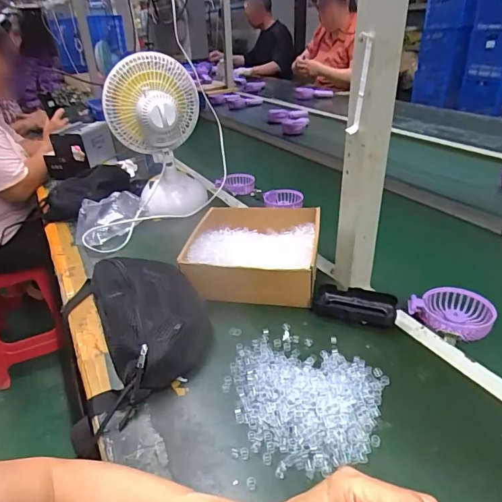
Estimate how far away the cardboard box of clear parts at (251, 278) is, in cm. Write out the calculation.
Edge pixels: (177, 257), (317, 257)
Physical size ≈ 23.3 cm
Size in the image = 317 - 177 = 140 px
Focal length ≈ 410 px
Depth = focal length × physical size / size in the image = 410 × 23.3 / 140 = 68.2 cm
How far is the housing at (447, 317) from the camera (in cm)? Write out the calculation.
Edge pixels: (410, 296), (493, 325)
Physical size ≈ 12.5 cm
Size in the image = √((493 - 410)² + (325 - 296)²) = 88 px
Depth = focal length × physical size / size in the image = 410 × 12.5 / 88 = 58.2 cm
